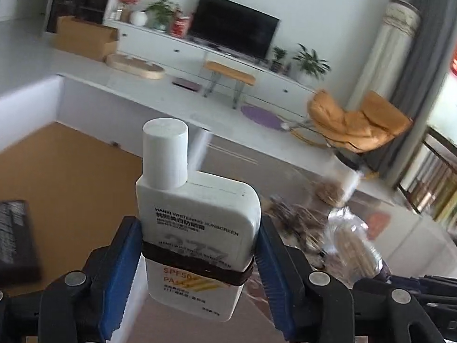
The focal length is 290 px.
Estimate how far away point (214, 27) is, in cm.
291.3
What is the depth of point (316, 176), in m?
0.72
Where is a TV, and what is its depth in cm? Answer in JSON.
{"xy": [233, 26], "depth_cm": 287.0}
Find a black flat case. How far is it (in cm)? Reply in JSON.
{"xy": [9, 241], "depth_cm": 24.4}
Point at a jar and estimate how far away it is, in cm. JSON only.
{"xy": [335, 182], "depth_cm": 61.3}
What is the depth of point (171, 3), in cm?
292.3
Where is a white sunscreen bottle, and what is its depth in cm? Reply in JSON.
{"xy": [196, 213], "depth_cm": 10.6}
